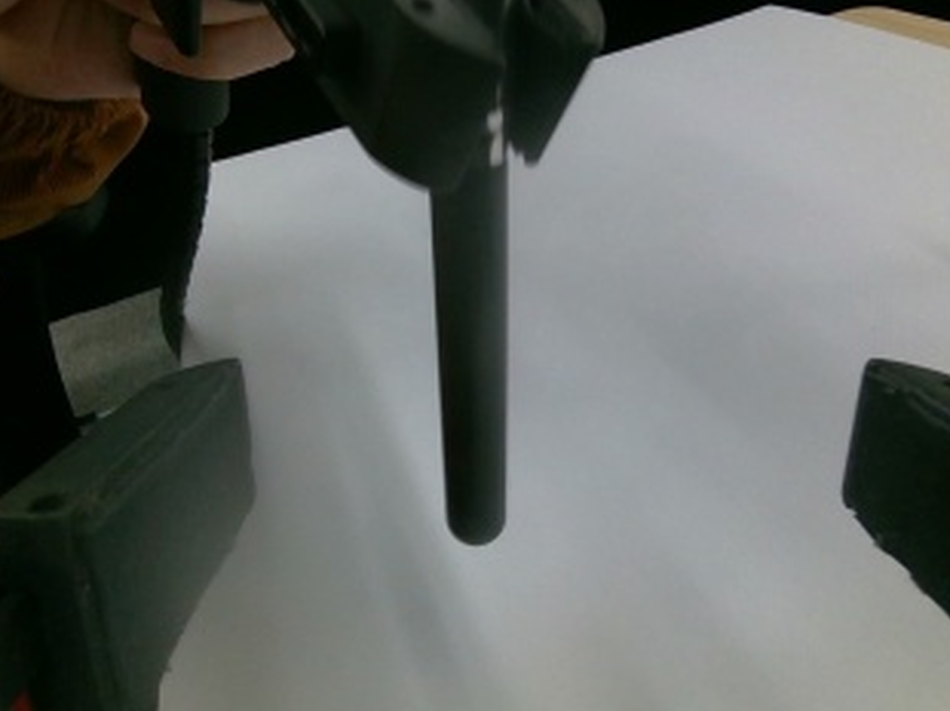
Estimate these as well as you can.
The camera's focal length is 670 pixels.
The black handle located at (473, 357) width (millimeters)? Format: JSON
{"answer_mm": 11}

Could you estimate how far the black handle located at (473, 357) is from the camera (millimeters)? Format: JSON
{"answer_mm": 107}

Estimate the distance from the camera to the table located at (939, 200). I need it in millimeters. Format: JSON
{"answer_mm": 308}

